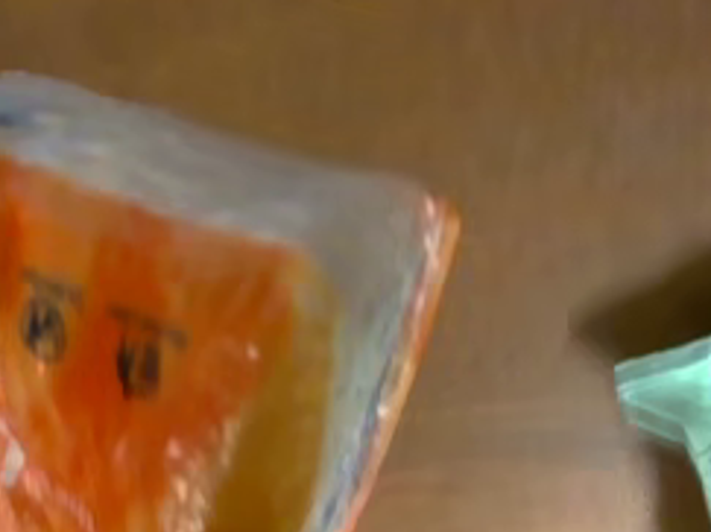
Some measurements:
Input: What's the range from the camera to the spot at pixel (659, 147) (mm)?
Output: 269 millimetres.
Input: Check whether the distance from the camera to the spot at pixel (607, 363) is below 510 millimetres. Write 1 for yes and 0 for no.
Output: 1
Input: What's the camera depth reading for the spot at pixel (478, 51) (mm)?
Output: 264 millimetres.
Input: More than 530 millimetres between the camera and the spot at pixel (405, 10)? Write 1 for yes and 0 for no.
Output: 0
Input: What distance is the spot at pixel (431, 434) from the camera at (mm)?
Output: 284 millimetres.
